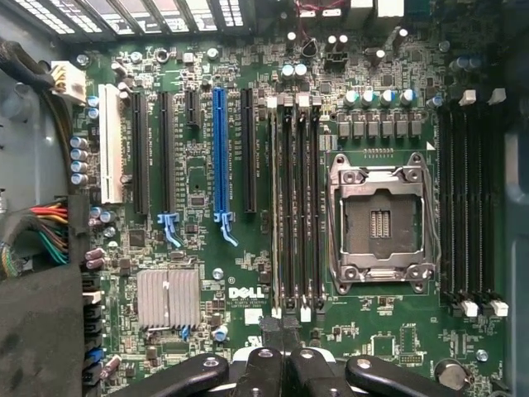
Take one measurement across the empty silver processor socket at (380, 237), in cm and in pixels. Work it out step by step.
Real size ≈ 8.6 cm
Edges: (380, 167), (381, 282)
Size in pixels = √((381 − 380)² + (282 − 167)²) = 115 px
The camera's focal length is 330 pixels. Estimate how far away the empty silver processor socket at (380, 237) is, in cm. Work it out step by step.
Distance = focal length × real size ÷ size in pixels = 330 × 8.6 ÷ 115 = 24.7 cm
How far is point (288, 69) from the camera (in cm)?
23.7
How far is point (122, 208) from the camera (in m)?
0.25
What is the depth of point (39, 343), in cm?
18.7
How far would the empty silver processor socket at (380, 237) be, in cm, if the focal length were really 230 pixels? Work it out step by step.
Distance = focal length × real size ÷ size in pixels = 230 × 8.6 ÷ 115 = 17.2 cm
